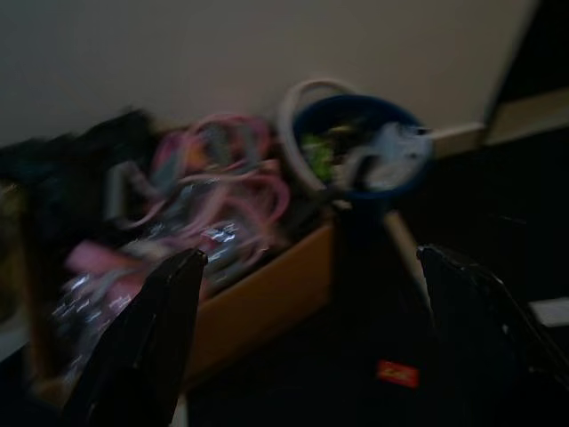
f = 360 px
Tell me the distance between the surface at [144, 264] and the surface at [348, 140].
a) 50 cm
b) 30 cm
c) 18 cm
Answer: a)
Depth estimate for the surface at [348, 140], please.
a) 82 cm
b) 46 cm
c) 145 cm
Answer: a)
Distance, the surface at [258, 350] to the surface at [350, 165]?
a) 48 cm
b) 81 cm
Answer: a)
